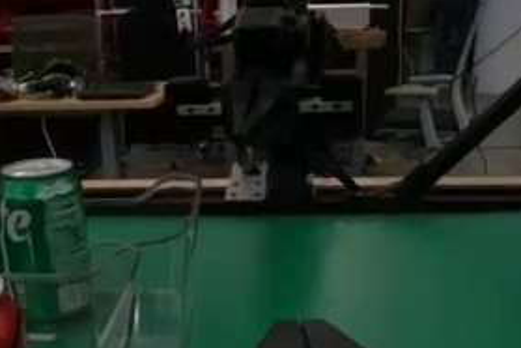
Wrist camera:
### What's the physical length of the green can seen at (42, 214)?
0.131 m

### Looking at the green can seen at (42, 214), how wide is it?
0.068 m

